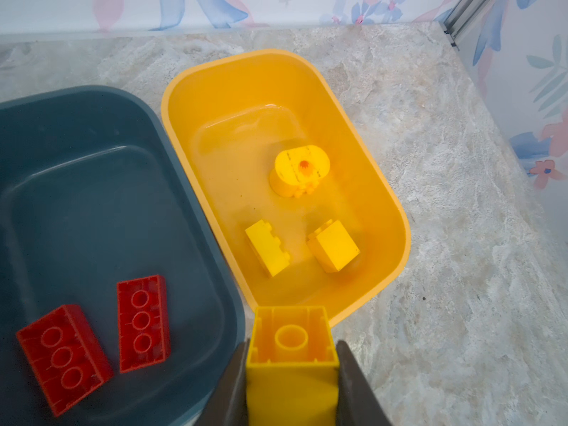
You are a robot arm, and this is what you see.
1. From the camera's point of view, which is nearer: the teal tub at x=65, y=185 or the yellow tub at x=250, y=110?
the teal tub
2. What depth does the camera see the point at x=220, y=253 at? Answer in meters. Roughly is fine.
0.18 m
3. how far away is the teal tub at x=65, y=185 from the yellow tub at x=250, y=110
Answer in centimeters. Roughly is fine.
20 cm
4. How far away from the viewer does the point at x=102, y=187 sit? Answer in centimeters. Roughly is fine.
24 cm
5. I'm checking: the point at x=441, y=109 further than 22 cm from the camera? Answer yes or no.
yes
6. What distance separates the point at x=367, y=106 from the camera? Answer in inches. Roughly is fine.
14 in
